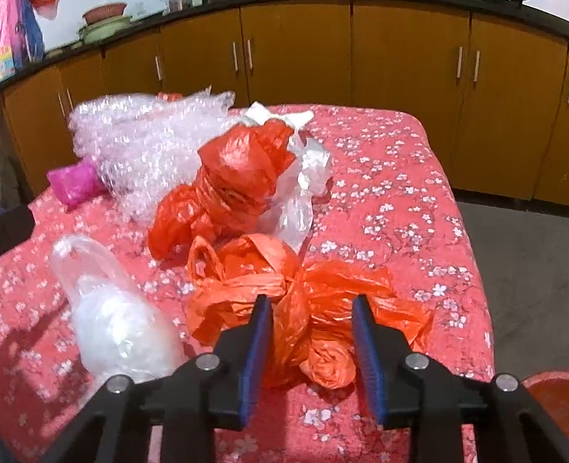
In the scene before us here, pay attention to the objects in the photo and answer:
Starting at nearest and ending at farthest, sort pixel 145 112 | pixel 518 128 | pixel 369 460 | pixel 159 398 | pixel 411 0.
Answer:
pixel 159 398 → pixel 369 460 → pixel 145 112 → pixel 411 0 → pixel 518 128

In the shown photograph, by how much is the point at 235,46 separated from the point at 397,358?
3.680ft

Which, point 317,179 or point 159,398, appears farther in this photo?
point 317,179

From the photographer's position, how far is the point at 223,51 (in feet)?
3.142

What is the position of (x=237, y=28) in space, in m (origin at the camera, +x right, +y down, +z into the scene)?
(-0.181, -0.708, 0.889)

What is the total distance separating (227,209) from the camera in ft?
0.656

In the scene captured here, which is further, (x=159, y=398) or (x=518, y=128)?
(x=518, y=128)

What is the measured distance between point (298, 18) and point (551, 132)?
38.13 inches

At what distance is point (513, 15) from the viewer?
1.808ft

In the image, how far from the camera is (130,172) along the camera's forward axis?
229 mm

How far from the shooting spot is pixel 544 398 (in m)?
0.285

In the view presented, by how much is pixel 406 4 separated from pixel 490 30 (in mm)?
280

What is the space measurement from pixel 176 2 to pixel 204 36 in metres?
0.581

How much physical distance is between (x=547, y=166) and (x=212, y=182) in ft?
3.956

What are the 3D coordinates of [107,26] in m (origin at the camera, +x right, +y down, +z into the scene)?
(-1.059, -1.169, 1.246)

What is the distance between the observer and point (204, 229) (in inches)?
7.88

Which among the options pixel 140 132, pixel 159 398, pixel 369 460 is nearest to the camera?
pixel 159 398

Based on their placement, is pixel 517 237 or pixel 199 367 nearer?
pixel 199 367

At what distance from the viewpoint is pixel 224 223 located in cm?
20.4

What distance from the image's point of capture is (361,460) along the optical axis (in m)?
0.105

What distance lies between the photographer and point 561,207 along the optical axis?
3.070ft

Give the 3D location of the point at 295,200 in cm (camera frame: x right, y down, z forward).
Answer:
(0.8, -2.2, 22.2)

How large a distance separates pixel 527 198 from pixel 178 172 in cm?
124.9
